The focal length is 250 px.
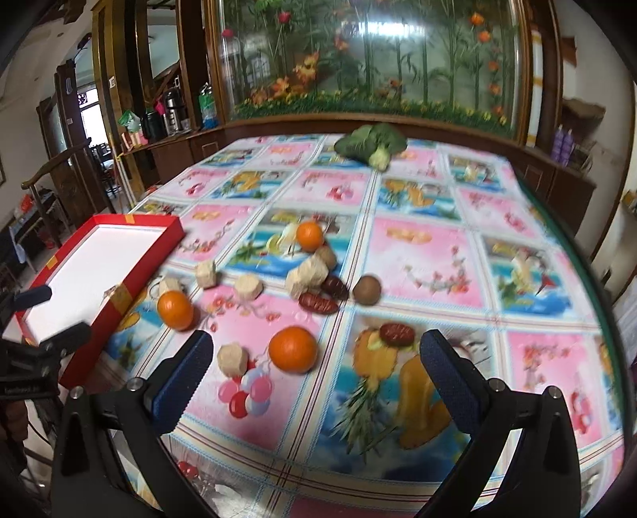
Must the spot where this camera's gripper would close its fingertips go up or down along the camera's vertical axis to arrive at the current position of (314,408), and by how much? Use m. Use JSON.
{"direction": "down", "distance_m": 0.059}

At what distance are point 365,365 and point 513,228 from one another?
311 millimetres

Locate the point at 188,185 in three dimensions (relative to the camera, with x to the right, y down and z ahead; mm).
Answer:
(-263, -160, 444)

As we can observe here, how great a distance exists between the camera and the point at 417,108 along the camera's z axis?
102.2 cm

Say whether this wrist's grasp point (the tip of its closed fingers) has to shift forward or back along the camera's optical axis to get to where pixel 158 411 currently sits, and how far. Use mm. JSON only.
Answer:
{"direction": "back", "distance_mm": 76}

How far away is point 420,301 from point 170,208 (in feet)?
1.375

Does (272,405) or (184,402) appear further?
(272,405)

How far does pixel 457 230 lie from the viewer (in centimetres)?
27.6

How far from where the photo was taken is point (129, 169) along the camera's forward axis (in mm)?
1592

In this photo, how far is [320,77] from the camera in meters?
1.060

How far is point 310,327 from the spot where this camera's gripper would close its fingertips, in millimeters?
64

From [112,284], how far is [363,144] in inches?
18.48

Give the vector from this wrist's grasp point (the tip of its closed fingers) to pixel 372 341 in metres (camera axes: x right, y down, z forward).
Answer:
(0.042, 0.023, 0.048)

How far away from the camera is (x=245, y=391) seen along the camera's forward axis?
0.495 feet

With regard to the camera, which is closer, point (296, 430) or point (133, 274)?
point (296, 430)

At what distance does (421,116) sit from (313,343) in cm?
132.7

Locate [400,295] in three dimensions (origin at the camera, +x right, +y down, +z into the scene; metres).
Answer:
(0.075, 0.028, 0.209)

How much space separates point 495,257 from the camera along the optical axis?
0.234 m

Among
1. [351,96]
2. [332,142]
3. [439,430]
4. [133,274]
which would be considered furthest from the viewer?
[351,96]

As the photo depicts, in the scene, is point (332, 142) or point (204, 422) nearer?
point (204, 422)

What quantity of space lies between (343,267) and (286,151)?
413 millimetres

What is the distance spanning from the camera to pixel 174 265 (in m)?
0.262

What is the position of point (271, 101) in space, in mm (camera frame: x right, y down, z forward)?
(-257, -936, 1188)

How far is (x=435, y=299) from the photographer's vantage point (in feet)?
0.659

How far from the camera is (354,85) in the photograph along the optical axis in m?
1.062

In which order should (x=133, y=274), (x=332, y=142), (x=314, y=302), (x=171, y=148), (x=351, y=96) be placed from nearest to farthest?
1. (x=314, y=302)
2. (x=133, y=274)
3. (x=332, y=142)
4. (x=351, y=96)
5. (x=171, y=148)

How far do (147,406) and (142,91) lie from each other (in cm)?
246.6
